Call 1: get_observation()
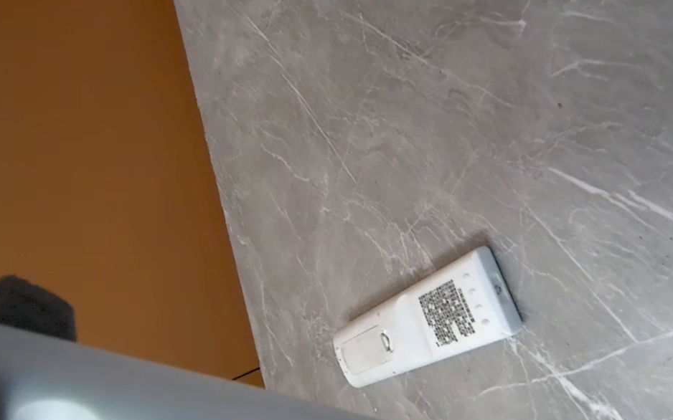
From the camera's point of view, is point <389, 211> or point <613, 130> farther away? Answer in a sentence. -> Between point <613, 130> and point <389, 211>, the more distant from the lens is point <389, 211>.
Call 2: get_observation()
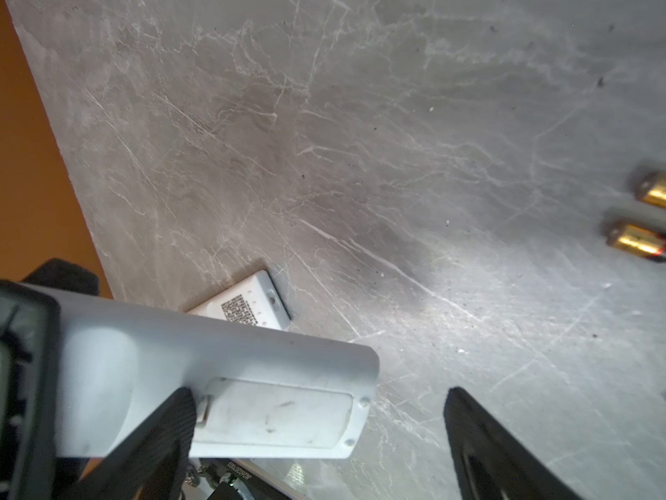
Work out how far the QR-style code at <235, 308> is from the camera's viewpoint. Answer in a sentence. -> The distance from the camera to the QR-style code at <235, 308> is 0.237 m.
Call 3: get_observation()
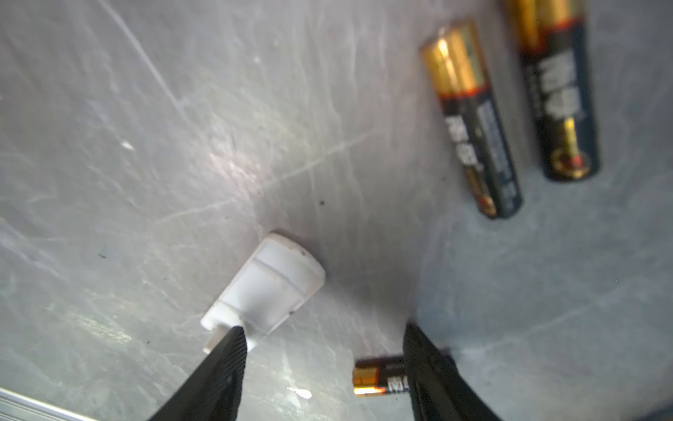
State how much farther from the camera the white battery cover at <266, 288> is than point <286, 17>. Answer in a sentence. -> The range offset of the white battery cover at <266, 288> beyond point <286, 17> is 0.032 m.
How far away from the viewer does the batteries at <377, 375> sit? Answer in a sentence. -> The z-distance from the camera to the batteries at <377, 375> is 0.104 m.
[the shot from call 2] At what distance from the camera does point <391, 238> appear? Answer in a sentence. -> The estimated depth of point <391, 238> from the camera is 0.165 m.
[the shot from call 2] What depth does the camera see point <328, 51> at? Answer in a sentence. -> From where the picture was taken, point <328, 51> is about 0.152 m away.
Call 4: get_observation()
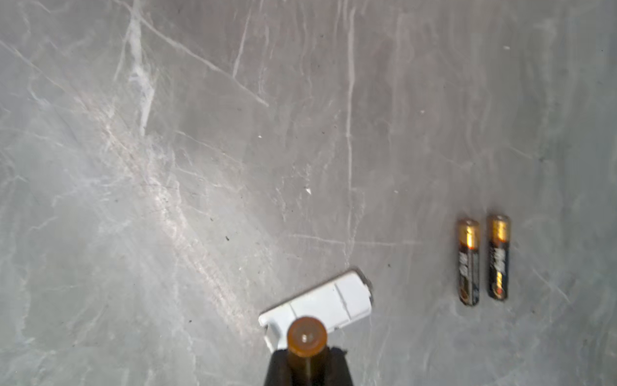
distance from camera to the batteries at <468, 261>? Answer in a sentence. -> The distance between the lens and the batteries at <468, 261> is 0.176 m.
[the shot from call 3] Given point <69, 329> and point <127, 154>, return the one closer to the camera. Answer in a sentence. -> Comparing how far point <69, 329> and point <127, 154> are from the camera, the nearer is point <127, 154>.
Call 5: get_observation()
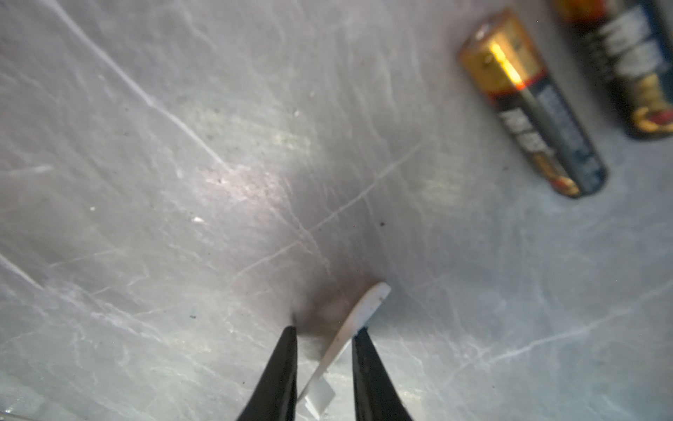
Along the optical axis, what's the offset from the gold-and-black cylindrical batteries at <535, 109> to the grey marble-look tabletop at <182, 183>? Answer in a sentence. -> The depth gap between the gold-and-black cylindrical batteries at <535, 109> and the farther grey marble-look tabletop at <182, 183> is 0.024 m.
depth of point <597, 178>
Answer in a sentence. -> The camera is separated from point <597, 178> by 0.053 m.
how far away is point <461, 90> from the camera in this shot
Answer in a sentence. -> The camera sees point <461, 90> at a depth of 0.055 m.
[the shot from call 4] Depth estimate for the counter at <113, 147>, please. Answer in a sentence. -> The z-distance from the camera to the counter at <113, 147> is 0.167 m.
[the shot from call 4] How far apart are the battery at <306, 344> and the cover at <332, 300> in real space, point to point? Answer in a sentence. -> The Euclidean distance from the battery at <306, 344> to the cover at <332, 300> measures 0.098 m.
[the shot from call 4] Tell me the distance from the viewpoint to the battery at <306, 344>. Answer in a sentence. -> From the lens, the battery at <306, 344> is about 0.089 m away.
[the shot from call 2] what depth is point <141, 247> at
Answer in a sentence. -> The distance between the lens and point <141, 247> is 0.349 m.
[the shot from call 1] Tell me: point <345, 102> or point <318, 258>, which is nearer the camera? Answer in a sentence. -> Of point <345, 102> and point <318, 258>, the shallower in depth is point <345, 102>.
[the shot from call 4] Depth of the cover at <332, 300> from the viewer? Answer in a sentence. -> Seen from the camera, the cover at <332, 300> lies at a depth of 0.184 m.
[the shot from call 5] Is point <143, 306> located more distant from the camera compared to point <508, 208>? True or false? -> True.
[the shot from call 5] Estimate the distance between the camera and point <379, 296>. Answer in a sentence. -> The distance between the lens and point <379, 296> is 0.084 m.
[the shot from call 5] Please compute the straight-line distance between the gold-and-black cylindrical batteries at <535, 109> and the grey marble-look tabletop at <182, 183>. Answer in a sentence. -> In the real scene, the gold-and-black cylindrical batteries at <535, 109> and the grey marble-look tabletop at <182, 183> are separated by 0.091 m, point to point.
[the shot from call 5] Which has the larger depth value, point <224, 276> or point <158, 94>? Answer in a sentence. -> Measured from the camera, the farther of point <224, 276> and point <158, 94> is point <224, 276>.
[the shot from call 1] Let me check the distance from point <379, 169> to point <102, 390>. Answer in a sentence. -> The real-world distance between point <379, 169> and point <102, 390> is approximately 0.258 m.
